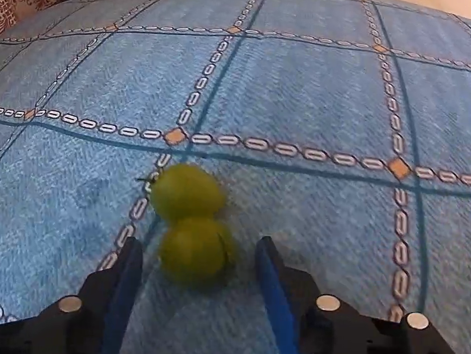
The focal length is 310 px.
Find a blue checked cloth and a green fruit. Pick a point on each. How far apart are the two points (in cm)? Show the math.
Blue checked cloth: at (415, 159), depth ≈ 13.5 cm
Green fruit: at (184, 191), depth ≈ 12.7 cm
Difference across the image ≈ 12.3 cm
Depth difference = 13.5 - 12.7 = 0.8 cm
Straight-line distance = sqrt(difference across the image^2 + depth difference^2) = sqrt(12.3^2 + 0.8^2) = 12.3 cm
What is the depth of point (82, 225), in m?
0.151
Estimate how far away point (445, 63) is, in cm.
18.0
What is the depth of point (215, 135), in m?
0.171
